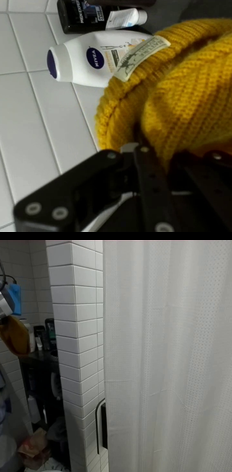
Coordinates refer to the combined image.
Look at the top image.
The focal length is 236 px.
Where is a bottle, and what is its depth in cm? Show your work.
Pixel: (95, 59)
Edge pixels: (98, 31), (100, 86)
Size in the image = sqrt((100 - 98)^2 + (86 - 31)^2) = 55 px
Real size ≈ 10.7 cm
Distance = focal length * real size / size in the image = 236 * 10.7 / 55 = 45.9 cm
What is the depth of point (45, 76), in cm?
43.7
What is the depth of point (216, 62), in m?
0.119
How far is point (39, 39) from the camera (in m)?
0.465
